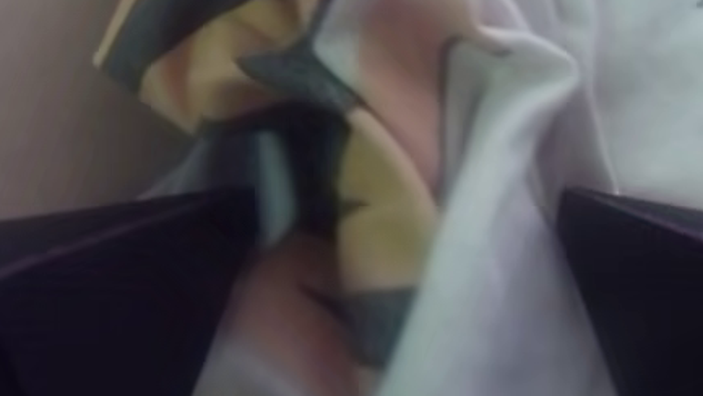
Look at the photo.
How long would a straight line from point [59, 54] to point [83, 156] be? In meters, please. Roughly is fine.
0.03
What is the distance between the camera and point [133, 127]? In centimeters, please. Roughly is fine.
15
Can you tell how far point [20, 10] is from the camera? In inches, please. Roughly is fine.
5
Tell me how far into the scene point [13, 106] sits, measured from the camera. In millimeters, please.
133
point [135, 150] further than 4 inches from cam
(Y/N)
Y
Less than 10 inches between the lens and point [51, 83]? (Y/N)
Y
